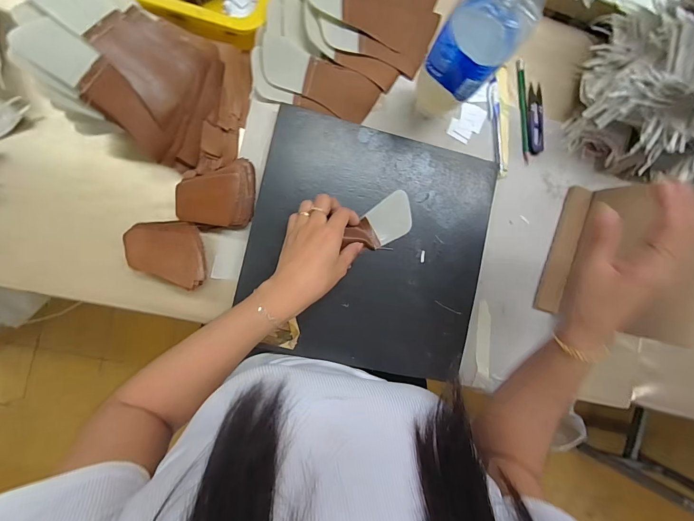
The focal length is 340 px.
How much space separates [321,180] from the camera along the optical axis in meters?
0.428

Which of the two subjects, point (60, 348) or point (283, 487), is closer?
point (283, 487)

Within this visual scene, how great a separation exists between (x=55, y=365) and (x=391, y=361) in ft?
4.012

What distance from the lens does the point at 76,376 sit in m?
1.136

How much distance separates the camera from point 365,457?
235mm

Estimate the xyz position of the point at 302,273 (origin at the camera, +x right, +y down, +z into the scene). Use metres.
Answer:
(-0.045, 0.013, 0.348)

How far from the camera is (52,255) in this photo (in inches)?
16.39

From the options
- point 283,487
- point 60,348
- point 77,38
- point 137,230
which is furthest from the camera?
point 60,348

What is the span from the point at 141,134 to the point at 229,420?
0.304 m

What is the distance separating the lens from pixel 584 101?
459 mm

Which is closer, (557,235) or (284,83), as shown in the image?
(284,83)

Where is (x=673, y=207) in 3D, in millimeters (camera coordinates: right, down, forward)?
(265, -43, 272)

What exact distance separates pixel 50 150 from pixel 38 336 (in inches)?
38.18

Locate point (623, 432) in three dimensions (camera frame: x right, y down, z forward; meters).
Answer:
(0.979, 0.606, 1.186)

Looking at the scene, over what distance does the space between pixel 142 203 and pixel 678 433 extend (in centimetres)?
168.6

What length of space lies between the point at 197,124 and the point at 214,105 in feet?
0.106

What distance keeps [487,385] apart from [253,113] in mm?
487

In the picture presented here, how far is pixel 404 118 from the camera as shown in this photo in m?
0.459

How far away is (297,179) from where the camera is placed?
0.423 m

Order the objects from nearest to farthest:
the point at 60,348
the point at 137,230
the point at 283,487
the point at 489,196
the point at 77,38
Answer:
the point at 283,487 < the point at 77,38 < the point at 137,230 < the point at 489,196 < the point at 60,348

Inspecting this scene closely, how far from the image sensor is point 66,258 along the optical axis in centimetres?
42.0

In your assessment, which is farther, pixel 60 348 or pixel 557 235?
pixel 60 348

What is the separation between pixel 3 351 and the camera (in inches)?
41.69
